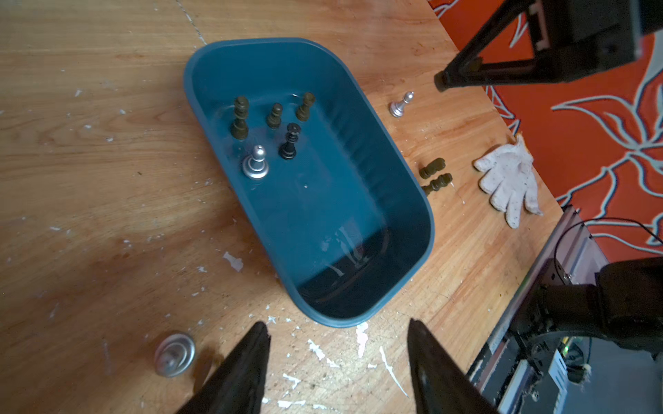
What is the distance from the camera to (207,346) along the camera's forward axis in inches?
7.03

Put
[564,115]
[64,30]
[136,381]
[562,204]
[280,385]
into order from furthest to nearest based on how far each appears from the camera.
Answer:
[562,204]
[564,115]
[64,30]
[280,385]
[136,381]

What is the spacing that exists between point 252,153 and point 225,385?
0.175 meters

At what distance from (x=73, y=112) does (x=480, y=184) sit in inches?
20.45

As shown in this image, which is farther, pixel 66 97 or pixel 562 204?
pixel 562 204

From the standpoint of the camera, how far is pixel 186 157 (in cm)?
21.8

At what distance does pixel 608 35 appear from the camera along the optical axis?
12.8 centimetres

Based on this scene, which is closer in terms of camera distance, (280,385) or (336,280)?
(280,385)

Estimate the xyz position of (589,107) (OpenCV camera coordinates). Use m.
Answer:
(0.520, -0.178, 0.473)

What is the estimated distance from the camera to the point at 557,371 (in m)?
0.331

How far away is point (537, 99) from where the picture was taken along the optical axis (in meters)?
0.525

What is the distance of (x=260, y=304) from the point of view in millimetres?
203

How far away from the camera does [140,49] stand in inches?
9.20

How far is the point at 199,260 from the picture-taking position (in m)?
0.195

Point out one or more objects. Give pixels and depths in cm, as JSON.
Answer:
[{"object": "storage box", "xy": [323, 222], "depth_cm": 25.3}, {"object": "silver pawn", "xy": [401, 104], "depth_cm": 36.1}]

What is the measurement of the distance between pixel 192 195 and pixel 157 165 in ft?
0.123

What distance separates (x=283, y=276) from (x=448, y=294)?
0.238 metres

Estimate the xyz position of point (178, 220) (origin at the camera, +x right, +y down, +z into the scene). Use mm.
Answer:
(-134, 17, 198)
